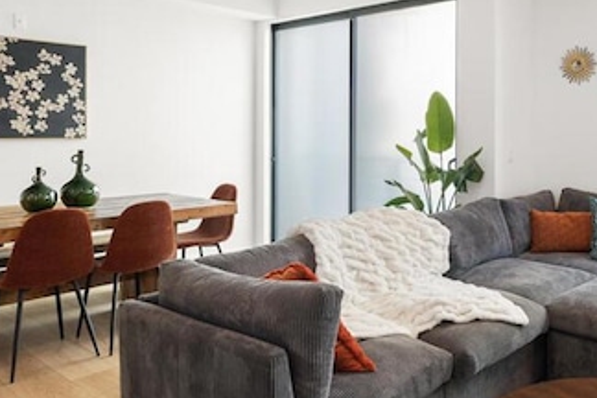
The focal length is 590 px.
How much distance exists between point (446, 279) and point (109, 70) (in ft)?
11.0

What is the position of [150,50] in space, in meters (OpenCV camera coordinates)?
(-1.23, -1.29, 5.32)

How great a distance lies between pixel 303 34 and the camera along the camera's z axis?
18.8 ft

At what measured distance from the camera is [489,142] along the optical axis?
13.0ft

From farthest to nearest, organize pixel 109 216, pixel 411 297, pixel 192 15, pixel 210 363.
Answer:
pixel 192 15 > pixel 109 216 > pixel 411 297 > pixel 210 363

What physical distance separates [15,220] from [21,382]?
2.86ft

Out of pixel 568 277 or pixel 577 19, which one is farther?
pixel 577 19

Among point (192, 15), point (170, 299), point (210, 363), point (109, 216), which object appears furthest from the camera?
point (192, 15)

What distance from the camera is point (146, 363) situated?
7.10 ft

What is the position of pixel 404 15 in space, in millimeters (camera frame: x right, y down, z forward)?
(882, -1531, 4752)

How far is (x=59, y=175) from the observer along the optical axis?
4.93 metres

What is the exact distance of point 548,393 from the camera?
1872 millimetres

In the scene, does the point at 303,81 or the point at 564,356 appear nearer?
the point at 564,356

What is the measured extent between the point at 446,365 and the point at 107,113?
3804 mm

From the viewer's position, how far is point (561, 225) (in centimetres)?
366

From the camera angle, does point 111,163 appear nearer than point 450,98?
No

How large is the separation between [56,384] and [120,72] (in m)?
2.69

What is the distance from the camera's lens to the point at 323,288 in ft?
5.91

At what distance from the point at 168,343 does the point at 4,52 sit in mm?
3342

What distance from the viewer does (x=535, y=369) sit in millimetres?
2778

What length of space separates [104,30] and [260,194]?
81.5 inches

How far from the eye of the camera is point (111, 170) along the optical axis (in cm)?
517

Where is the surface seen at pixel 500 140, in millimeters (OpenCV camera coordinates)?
(1418, -404, 3960)
